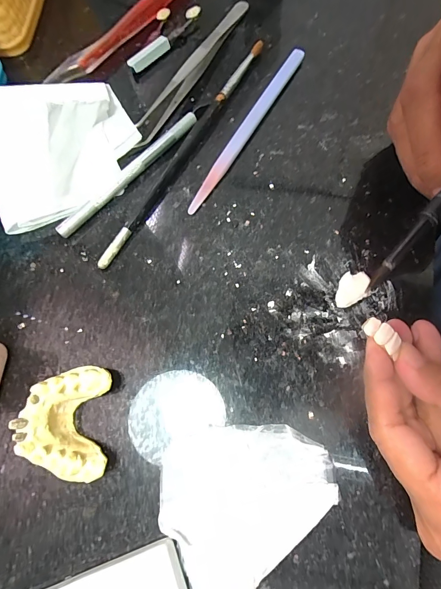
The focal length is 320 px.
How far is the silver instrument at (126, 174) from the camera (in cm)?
20.4
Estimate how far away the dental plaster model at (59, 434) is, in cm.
16.5
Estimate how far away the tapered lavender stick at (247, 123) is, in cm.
21.2
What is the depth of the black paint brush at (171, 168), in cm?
20.8
